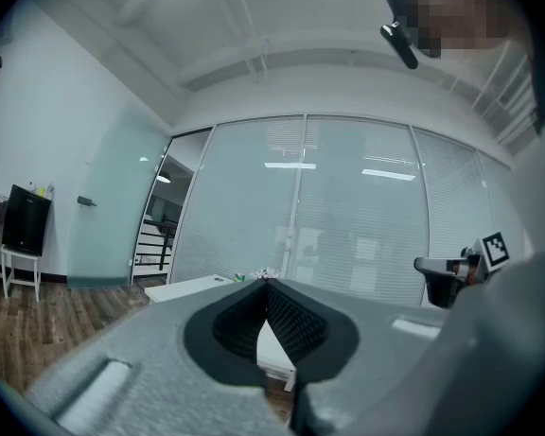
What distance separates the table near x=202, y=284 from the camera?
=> Roughly 30.5 in.
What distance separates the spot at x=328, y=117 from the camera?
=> Roughly 46.6 in.
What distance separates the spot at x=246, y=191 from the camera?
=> Roughly 47.9 in.
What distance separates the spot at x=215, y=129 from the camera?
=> Roughly 59.7 in.
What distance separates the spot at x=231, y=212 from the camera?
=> Roughly 47.6 in.
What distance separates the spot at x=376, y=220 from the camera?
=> Roughly 36.2 in.
